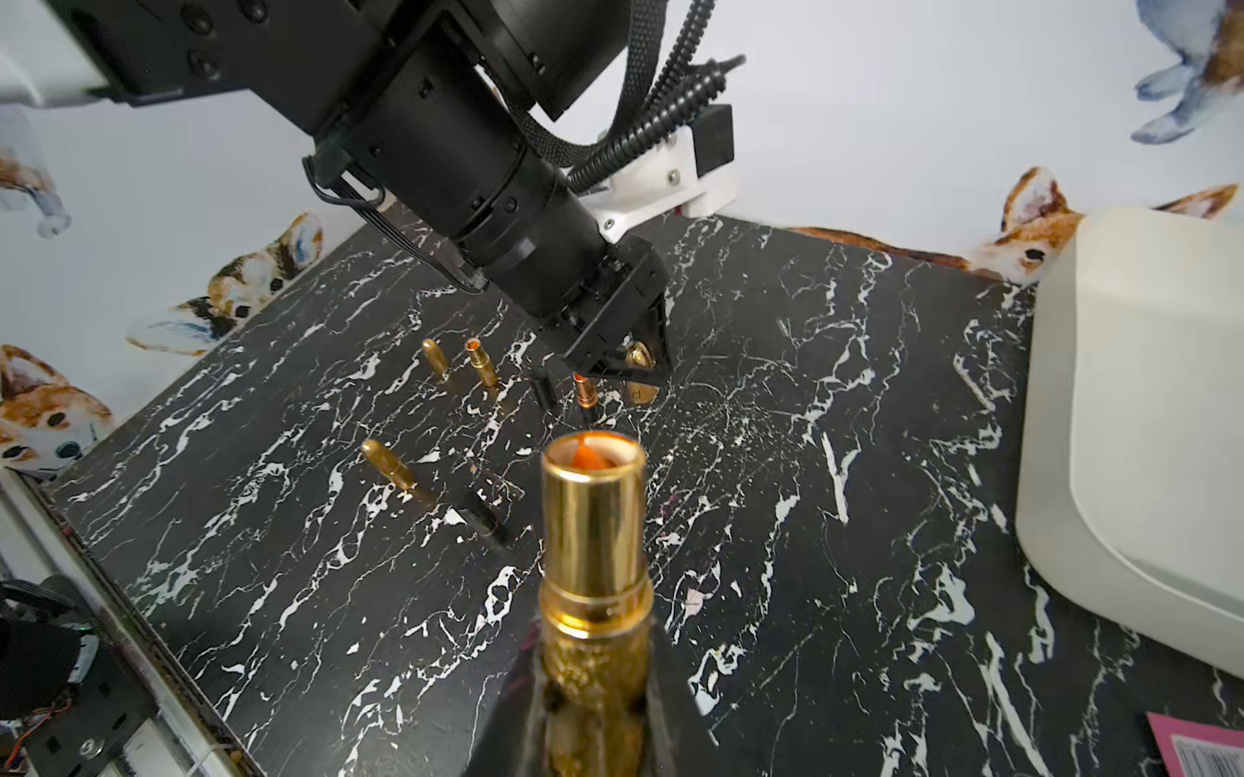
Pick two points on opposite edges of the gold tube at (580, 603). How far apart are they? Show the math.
Physical size ≈ 1.8 cm
Edges: (540, 603), (652, 603)
Size in pixels = 652 − 540 = 112 px
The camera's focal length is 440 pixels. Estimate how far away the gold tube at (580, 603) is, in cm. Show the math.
Distance from the camera = focal length × physical size / size in pixels = 440 × 1.8 / 112 = 7.1 cm
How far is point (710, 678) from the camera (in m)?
0.314
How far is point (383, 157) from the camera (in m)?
0.152
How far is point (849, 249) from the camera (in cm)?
53.3
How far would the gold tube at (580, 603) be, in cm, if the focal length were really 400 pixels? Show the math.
Distance from the camera = focal length × physical size / size in pixels = 400 × 1.8 / 112 = 6.4 cm
